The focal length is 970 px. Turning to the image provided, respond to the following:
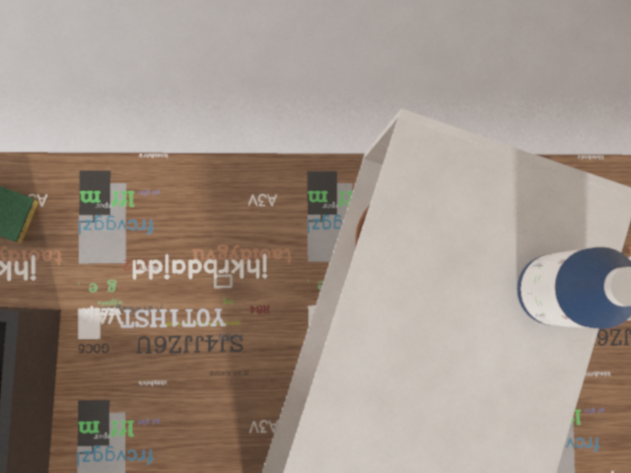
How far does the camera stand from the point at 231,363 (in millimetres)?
1184

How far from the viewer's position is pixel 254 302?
119.1 cm

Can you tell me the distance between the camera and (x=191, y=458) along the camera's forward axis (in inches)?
46.17

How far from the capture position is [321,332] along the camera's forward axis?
118.6cm

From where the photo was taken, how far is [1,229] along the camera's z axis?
114.7 cm

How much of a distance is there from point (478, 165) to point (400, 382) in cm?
22.2

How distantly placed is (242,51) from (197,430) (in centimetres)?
92.0

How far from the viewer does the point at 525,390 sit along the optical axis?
922 mm

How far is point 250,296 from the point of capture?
46.89 inches

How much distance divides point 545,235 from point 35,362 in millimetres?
551

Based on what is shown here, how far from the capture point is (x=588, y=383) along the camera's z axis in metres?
1.22

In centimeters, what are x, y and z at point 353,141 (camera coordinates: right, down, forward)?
(7.4, -18.5, 188.5)

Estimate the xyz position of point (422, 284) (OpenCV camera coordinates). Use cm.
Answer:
(10.2, 4.6, 92.1)

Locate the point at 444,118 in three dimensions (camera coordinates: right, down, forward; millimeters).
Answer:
(253, -232, 1901)

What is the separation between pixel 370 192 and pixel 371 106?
71.9 cm

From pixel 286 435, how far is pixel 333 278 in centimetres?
19.8

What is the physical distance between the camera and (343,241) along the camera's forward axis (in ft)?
3.92
